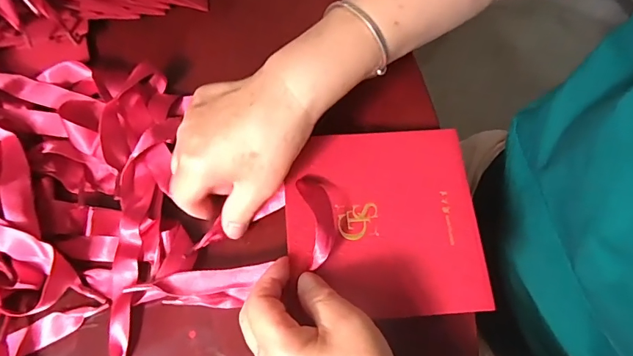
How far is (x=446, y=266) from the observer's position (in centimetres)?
29.0

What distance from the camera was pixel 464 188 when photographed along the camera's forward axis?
31.5 cm

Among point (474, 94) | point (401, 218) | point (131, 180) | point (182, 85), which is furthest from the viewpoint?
point (474, 94)

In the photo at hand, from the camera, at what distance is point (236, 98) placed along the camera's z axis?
27.8cm

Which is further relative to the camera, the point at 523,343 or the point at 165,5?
the point at 165,5

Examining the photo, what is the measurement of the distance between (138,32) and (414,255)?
327mm

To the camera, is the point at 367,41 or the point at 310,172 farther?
the point at 310,172

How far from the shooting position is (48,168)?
355 millimetres

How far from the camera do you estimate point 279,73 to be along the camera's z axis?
27.5 cm

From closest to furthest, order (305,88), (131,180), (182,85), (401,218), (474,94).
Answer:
1. (305,88)
2. (401,218)
3. (131,180)
4. (182,85)
5. (474,94)

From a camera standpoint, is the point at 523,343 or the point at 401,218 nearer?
the point at 401,218

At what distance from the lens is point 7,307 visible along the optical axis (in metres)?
0.330

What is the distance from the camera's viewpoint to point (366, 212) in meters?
0.307

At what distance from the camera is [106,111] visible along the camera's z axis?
35.3 centimetres

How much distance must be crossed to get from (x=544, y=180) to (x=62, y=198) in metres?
0.382

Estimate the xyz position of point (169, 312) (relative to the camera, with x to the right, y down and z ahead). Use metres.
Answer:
(-0.108, 0.099, 0.311)

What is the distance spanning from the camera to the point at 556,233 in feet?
0.969

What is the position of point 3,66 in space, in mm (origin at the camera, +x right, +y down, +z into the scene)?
(-288, -103, 405)

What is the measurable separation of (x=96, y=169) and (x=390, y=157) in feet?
0.797

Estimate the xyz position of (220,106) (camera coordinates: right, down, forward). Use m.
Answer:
(-0.062, -0.047, 0.281)

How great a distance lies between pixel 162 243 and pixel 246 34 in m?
0.215

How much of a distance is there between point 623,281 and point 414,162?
0.496 feet

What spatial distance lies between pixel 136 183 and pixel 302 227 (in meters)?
0.145
